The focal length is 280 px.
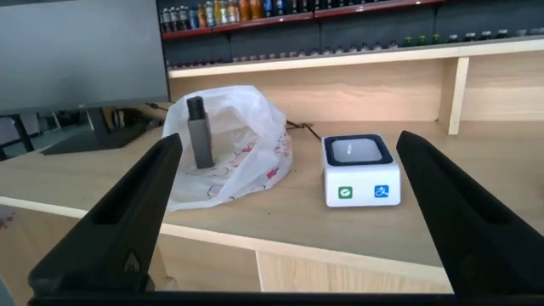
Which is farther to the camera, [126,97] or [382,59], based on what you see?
[126,97]

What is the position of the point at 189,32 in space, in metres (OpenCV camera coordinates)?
(-0.575, -0.880, 2.000)

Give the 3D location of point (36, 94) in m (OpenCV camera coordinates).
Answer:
(-0.702, -0.184, 0.844)

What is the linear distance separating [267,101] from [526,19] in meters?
1.912

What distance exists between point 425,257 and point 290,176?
24.6cm

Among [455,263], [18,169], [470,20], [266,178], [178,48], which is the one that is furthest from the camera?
[178,48]

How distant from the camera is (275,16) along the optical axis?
73.30 inches

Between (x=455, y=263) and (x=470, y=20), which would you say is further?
(x=470, y=20)

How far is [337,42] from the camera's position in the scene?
196.6cm

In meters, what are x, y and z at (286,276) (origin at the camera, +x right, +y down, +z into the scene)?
(0.022, 0.153, 0.355)

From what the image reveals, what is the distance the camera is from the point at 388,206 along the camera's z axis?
0.380m

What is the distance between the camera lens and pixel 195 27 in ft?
6.620

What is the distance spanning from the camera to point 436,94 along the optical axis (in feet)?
2.153

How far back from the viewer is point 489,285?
0.227ft

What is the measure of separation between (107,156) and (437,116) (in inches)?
32.77

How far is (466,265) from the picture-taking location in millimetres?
78

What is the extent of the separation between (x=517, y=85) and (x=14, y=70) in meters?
1.304

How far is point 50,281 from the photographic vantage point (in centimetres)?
5.9

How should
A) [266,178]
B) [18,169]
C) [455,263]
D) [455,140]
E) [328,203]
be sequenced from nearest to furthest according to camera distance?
[455,263] < [328,203] < [266,178] < [455,140] < [18,169]

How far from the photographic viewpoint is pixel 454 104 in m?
0.567

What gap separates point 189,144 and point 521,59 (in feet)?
2.347

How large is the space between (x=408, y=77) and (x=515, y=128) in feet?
0.780

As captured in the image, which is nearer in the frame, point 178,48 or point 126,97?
point 126,97
